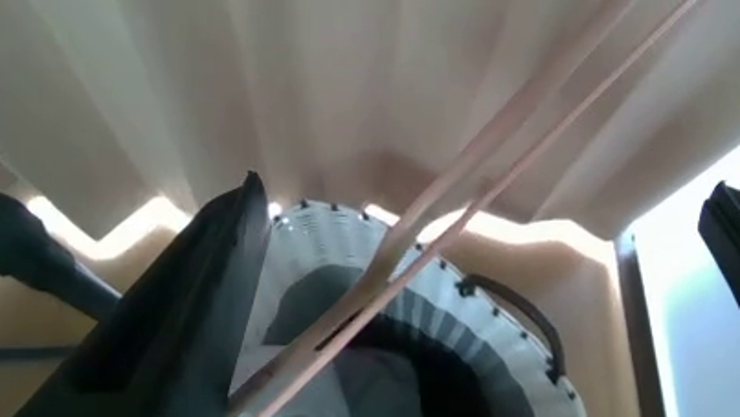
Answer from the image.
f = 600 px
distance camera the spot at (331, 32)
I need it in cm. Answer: That's 68.1 centimeters.
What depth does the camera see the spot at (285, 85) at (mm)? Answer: Its depth is about 772 millimeters.
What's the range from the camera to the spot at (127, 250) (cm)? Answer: About 102.7 centimeters from the camera.
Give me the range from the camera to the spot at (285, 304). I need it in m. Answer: About 0.777 meters.
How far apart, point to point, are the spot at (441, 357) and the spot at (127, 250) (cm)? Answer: I get 56.5 centimeters.
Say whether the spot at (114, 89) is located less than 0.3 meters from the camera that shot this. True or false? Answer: false
